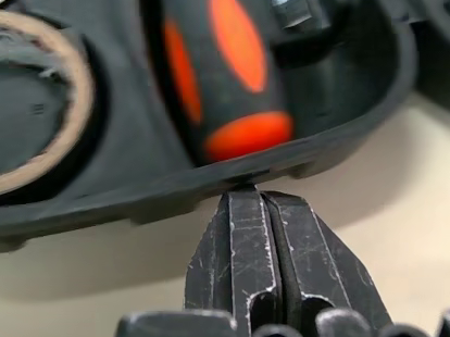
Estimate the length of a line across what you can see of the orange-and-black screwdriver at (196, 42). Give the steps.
True span ≈ 2.5 cm
Opposite edges: (166, 52), (253, 24)
Span in the image = √((253 − 166)² + (52 − 24)²) = 91 px
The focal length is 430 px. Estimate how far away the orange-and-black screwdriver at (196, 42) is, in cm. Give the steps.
Distance = focal length × true span ÷ span in the image = 430 × 2.5 ÷ 91 = 11.8 cm
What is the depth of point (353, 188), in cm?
12.2
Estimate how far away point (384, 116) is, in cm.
10.4
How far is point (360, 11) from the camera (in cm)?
12.5
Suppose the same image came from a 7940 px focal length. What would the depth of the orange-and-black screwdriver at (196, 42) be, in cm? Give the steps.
Distance = focal length × true span ÷ span in the image = 7940 × 2.5 ÷ 91 = 218.1 cm
